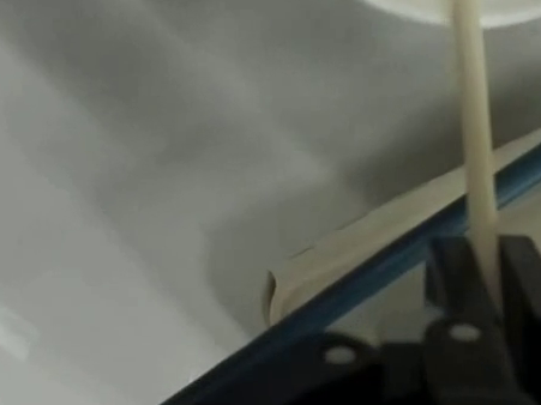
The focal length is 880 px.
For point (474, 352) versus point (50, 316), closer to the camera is point (474, 352).
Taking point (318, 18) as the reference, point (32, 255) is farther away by 6.2 centimeters.
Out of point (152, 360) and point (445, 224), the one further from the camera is point (152, 360).
